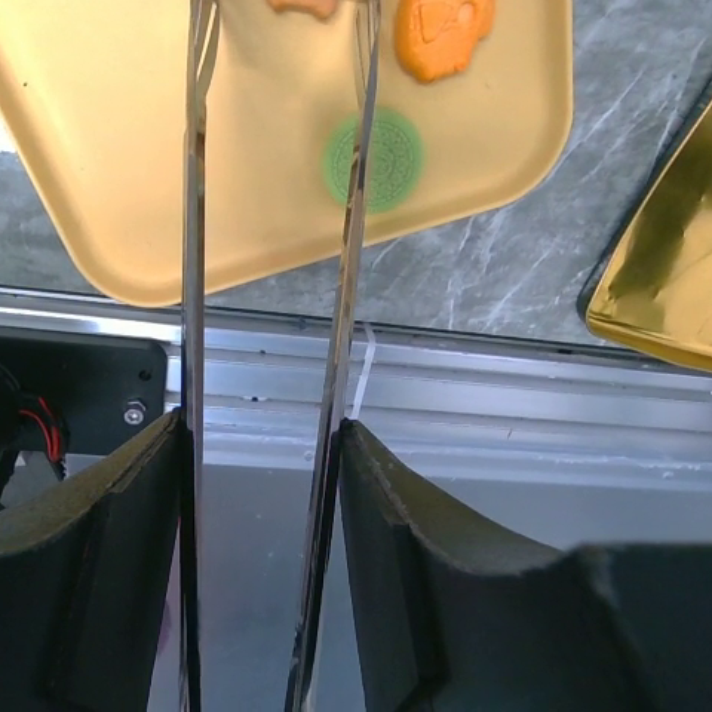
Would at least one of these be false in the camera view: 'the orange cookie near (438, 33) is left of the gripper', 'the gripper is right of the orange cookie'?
yes
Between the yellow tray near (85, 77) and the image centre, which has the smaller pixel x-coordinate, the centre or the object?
the object
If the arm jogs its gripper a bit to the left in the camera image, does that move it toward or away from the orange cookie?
away from
